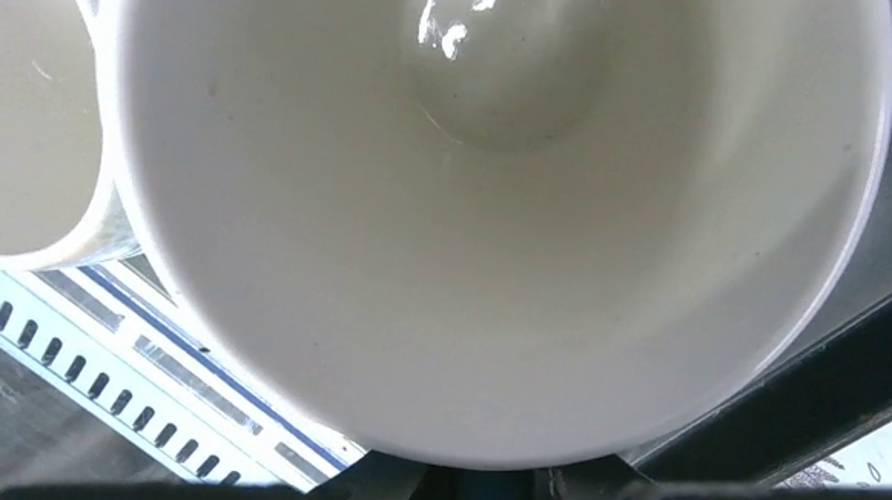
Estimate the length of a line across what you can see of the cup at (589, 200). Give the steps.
Real size ~ 10.2 cm
Opposite edges: (123, 200), (872, 200)
Size in pixels = 872 - 123 = 749 px
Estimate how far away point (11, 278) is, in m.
0.225
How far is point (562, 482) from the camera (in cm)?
7.9
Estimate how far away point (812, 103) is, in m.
0.083
